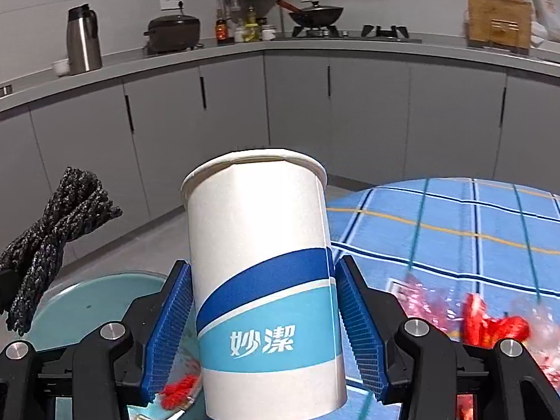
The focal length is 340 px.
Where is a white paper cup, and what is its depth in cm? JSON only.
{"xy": [263, 270], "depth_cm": 9.5}
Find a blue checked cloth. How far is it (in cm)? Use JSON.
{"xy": [503, 240], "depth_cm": 33.1}
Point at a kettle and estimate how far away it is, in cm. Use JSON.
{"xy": [83, 45], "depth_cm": 104.5}
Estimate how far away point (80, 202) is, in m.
0.19
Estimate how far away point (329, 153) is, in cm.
172.1
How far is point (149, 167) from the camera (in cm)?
139.4
